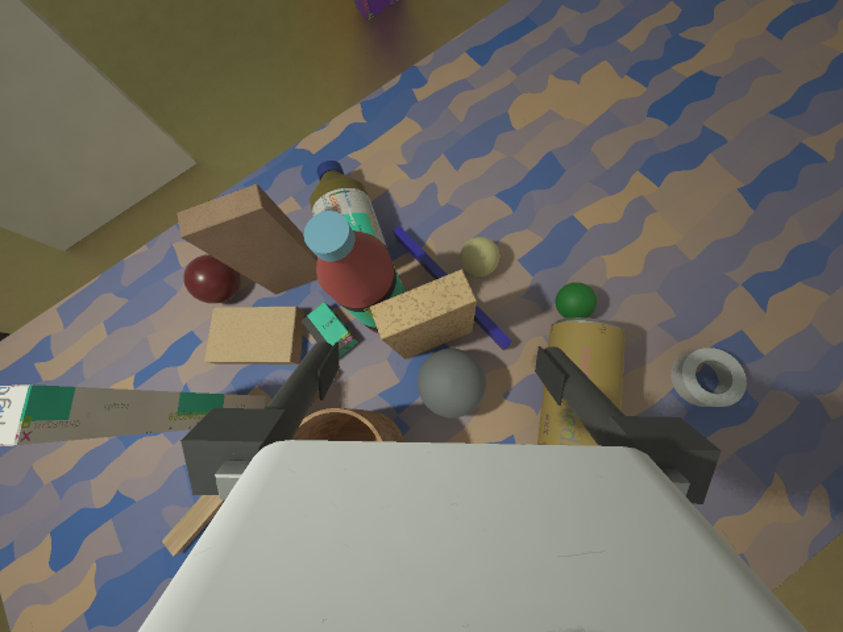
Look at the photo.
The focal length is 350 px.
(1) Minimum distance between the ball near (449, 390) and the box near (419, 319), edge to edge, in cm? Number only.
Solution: 1.1
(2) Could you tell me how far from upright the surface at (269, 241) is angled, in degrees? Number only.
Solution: 0
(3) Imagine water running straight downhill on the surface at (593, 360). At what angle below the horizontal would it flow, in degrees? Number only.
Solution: 4
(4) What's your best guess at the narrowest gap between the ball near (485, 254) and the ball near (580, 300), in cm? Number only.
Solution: 6.9
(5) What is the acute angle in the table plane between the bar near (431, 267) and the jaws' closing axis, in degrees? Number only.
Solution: 48
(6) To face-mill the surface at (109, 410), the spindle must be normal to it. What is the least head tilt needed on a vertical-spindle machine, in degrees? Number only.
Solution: 90
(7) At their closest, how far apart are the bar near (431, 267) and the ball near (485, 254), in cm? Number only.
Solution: 1.8
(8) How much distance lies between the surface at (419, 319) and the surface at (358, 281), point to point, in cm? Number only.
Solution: 5.4
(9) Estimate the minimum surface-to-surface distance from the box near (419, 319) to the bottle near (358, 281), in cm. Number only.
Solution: 0.5
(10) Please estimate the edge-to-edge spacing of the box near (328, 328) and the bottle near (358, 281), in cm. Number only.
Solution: 1.8
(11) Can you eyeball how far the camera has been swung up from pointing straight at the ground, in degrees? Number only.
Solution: 16
